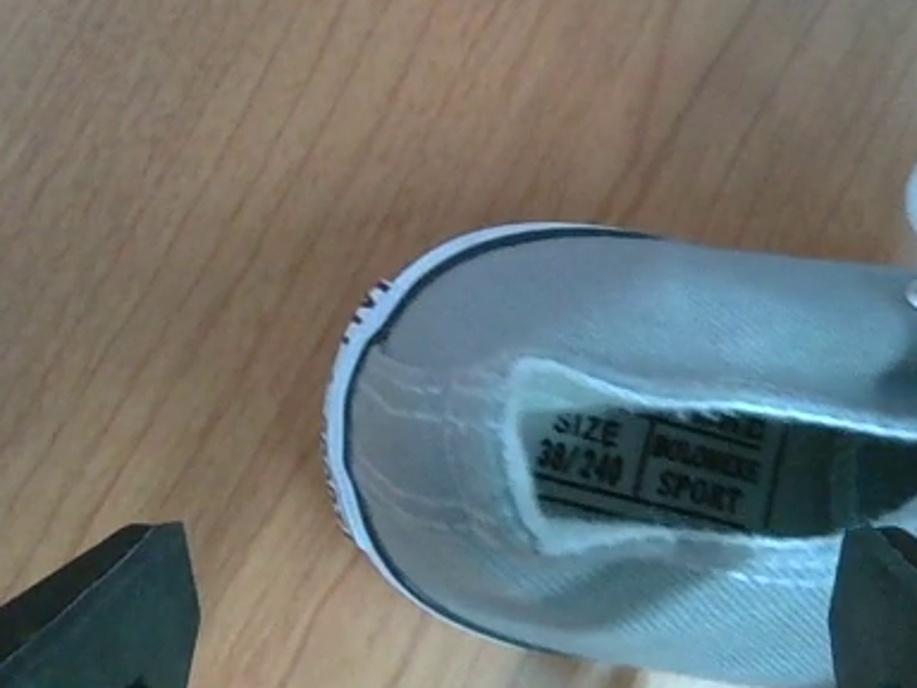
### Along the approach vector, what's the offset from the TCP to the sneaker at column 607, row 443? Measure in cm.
5.0 cm.

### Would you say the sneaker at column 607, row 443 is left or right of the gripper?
From what I can see, right.

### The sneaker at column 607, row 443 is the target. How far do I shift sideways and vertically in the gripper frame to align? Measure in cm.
Shift 1.5 cm to the right and 2.0 cm down.

